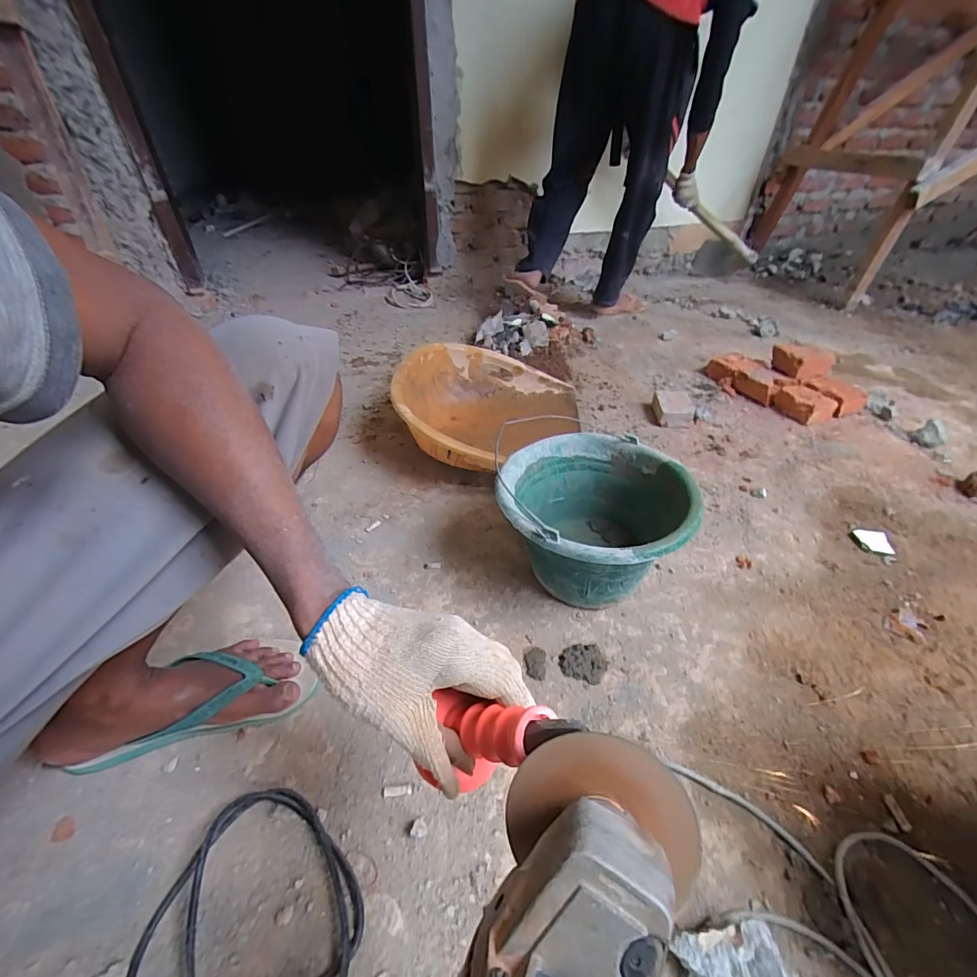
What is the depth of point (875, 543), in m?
0.76
